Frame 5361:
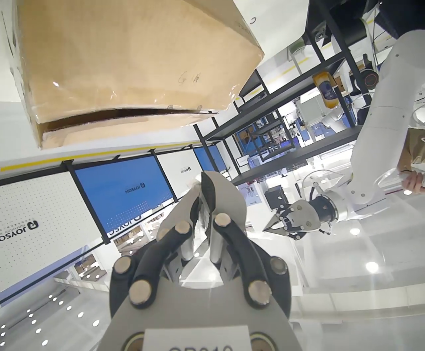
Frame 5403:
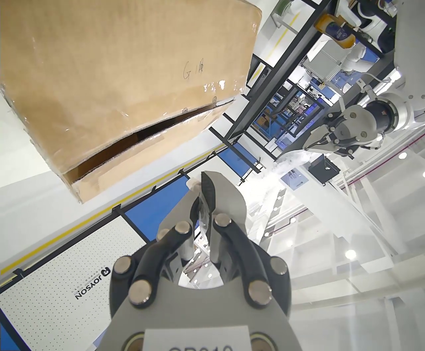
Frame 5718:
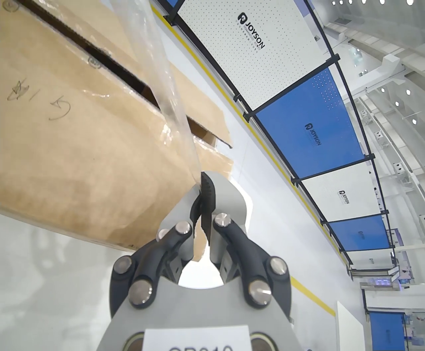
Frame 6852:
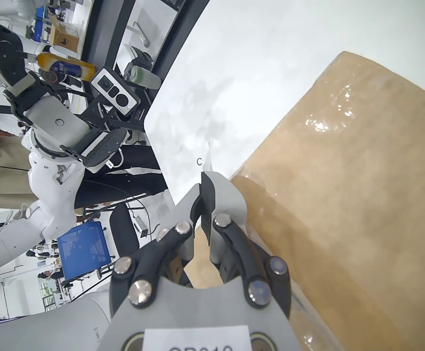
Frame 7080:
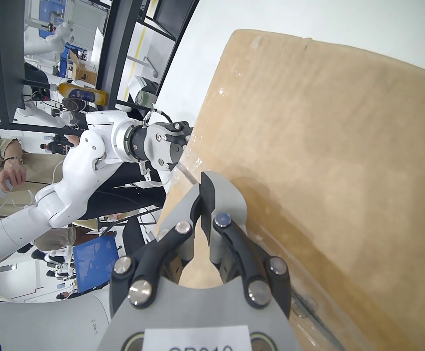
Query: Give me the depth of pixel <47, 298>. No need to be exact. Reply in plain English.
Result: Pixel <47, 298> sits 334 cm from the camera.
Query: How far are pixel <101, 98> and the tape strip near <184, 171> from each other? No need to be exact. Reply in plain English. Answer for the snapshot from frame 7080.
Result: The segment joining pixel <101, 98> and the tape strip near <184, 171> has a length of 76 cm.
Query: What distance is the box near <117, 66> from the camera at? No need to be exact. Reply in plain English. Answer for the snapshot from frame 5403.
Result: Relative to the camera, the box near <117, 66> sits at a depth of 11 cm.
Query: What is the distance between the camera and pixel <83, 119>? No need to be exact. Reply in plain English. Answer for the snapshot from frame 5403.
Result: The range from the camera to pixel <83, 119> is 11 cm.
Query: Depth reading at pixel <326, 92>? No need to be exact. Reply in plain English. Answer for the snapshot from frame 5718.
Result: Relative to the camera, pixel <326, 92> sits at a depth of 180 cm.
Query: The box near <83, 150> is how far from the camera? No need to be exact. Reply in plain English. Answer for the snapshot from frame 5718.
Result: The distance from the camera to the box near <83, 150> comes out to 11 cm.
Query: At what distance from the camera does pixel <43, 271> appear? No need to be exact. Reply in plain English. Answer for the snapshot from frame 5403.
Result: Looking through the camera, pixel <43, 271> is about 147 cm away.
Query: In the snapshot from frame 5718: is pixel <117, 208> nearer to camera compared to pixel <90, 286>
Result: yes
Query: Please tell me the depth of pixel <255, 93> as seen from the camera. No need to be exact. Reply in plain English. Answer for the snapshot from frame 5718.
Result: Seen from the camera, pixel <255, 93> lies at a depth of 212 cm.
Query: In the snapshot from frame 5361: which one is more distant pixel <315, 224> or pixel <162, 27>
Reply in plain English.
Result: Between pixel <315, 224> and pixel <162, 27>, the greater distance from the camera belongs to pixel <315, 224>.
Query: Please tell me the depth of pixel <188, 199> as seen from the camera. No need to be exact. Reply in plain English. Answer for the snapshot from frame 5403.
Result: The depth of pixel <188, 199> is 11 cm.
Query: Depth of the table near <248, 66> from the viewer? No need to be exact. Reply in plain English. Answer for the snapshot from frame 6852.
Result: The camera depth at the table near <248, 66> is 29 cm.
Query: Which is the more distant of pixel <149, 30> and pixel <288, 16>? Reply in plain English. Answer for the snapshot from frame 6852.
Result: Measured from the camera, the farther of pixel <149, 30> and pixel <288, 16> is pixel <149, 30>.
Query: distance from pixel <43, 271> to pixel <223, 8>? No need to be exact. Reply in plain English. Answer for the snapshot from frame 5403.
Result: The vector from pixel <43, 271> to pixel <223, 8> has a length of 240 cm.
